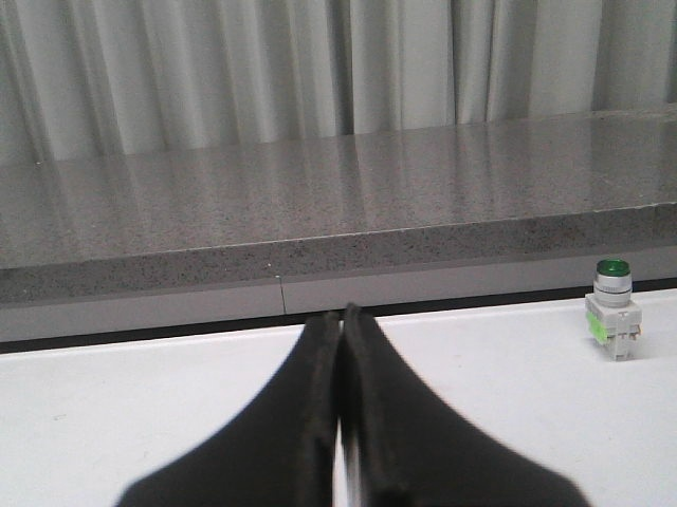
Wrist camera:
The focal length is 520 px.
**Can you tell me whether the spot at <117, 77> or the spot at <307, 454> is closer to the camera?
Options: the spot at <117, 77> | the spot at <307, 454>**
the spot at <307, 454>

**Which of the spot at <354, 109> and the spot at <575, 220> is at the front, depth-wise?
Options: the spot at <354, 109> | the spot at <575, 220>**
the spot at <575, 220>

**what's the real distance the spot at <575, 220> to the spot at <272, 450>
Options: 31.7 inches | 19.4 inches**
19.4 inches

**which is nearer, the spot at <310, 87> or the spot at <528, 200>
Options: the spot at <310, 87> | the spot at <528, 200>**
the spot at <528, 200>

